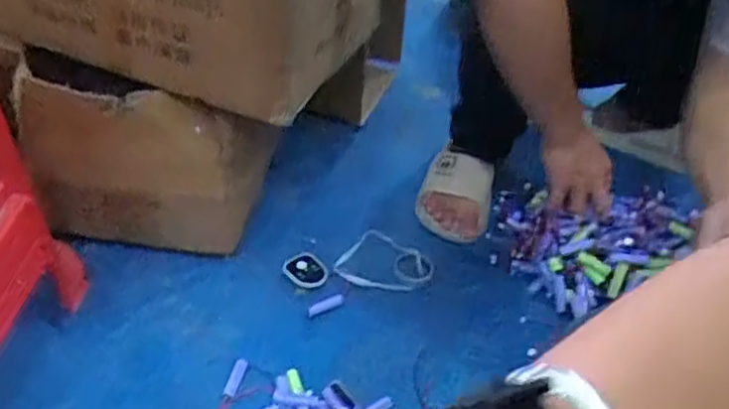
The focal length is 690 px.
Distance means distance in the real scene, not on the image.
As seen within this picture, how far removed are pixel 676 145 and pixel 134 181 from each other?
37.75 inches

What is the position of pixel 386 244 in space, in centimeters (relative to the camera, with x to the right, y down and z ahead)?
(3.2, 5.8, 99.3)

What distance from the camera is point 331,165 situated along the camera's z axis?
3.685 ft

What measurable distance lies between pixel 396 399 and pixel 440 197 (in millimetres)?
375

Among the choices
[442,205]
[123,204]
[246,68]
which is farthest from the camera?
[442,205]

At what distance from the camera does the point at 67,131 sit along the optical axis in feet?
2.680

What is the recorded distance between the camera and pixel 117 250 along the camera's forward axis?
0.917 metres

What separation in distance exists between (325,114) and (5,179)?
1.674 ft

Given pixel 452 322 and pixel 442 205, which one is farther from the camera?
pixel 442 205

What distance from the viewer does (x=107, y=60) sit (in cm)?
78.6

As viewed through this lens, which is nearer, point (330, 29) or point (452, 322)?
point (330, 29)

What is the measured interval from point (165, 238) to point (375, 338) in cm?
30.8

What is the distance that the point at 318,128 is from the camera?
3.693ft

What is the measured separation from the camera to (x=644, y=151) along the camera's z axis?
1.264 meters

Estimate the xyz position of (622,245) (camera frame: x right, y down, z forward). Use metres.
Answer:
(0.363, 0.058, 0.976)

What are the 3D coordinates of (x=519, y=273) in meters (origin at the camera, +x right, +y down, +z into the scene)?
(0.222, 0.098, 0.988)

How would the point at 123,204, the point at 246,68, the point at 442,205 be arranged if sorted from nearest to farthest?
1. the point at 246,68
2. the point at 123,204
3. the point at 442,205

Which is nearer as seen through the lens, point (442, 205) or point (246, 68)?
point (246, 68)

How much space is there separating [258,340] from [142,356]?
142 mm

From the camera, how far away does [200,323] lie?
0.892 meters

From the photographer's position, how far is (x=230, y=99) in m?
0.829

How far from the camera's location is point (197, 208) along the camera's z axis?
0.903 m

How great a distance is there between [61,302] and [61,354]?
62mm
